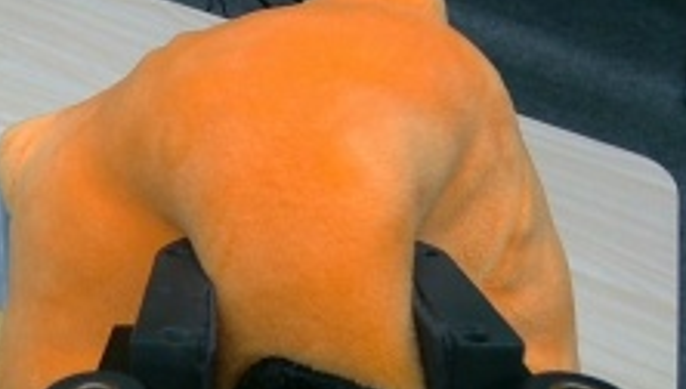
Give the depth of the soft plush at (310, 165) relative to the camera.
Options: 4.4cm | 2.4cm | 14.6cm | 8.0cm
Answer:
8.0cm
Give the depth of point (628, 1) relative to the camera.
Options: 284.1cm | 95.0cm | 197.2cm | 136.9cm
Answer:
197.2cm
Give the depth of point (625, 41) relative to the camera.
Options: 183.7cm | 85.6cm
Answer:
183.7cm
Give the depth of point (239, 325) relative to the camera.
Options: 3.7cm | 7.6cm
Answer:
7.6cm
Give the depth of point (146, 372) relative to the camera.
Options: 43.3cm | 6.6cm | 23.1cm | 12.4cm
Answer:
6.6cm
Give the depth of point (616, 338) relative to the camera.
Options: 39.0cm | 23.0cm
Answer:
39.0cm
